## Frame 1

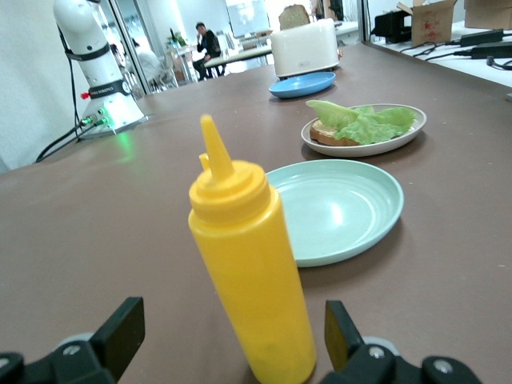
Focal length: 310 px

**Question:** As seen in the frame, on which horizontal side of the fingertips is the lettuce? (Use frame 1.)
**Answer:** Right

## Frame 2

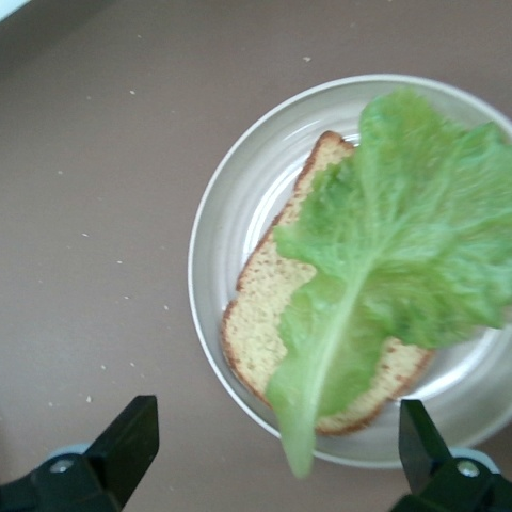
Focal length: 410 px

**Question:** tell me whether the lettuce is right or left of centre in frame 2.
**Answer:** Right

